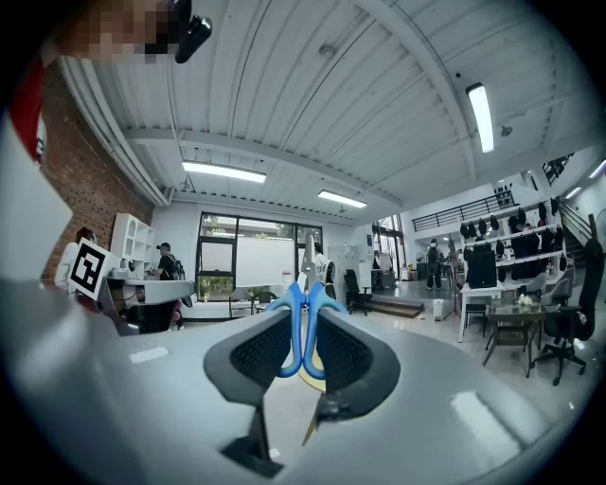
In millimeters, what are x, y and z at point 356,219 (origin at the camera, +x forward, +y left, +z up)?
(4676, -1745, 677)

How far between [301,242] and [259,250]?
122.2 centimetres

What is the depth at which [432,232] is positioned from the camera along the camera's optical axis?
173.28 inches

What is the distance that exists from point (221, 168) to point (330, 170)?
165.9cm

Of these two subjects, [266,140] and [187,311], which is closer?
[266,140]

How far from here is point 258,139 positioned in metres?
1.596

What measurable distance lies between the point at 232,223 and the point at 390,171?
368.8cm

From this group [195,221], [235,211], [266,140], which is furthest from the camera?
[235,211]

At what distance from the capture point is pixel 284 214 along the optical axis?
12.907ft

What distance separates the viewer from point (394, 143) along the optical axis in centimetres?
157.3

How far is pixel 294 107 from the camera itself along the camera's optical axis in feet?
3.888

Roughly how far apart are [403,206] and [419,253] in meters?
3.218

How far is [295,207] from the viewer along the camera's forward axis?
3865 millimetres

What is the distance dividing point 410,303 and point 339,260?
6.855 feet

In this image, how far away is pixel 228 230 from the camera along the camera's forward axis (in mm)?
3327

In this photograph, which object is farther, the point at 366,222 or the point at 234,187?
the point at 366,222

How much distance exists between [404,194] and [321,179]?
2.128 m

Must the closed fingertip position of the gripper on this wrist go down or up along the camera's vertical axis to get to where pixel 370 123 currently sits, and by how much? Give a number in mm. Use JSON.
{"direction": "up", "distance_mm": 1430}

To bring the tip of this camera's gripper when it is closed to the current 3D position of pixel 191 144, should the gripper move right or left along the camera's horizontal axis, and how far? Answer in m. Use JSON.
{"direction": "left", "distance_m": 1.439}

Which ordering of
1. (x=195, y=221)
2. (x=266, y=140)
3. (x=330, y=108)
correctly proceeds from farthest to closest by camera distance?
(x=195, y=221) → (x=266, y=140) → (x=330, y=108)

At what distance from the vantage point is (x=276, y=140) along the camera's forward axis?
5.381 ft

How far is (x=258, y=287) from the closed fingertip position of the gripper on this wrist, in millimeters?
3714

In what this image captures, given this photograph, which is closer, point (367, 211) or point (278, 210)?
point (278, 210)

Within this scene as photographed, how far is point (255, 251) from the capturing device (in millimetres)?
3552

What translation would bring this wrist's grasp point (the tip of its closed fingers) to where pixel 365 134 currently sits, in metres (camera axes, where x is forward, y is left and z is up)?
(1.386, -0.779, 1.393)

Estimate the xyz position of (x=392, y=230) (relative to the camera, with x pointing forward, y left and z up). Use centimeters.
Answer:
(523.7, -352.5, 34.1)

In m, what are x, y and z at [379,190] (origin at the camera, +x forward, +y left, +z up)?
(2.808, -1.605, 1.049)
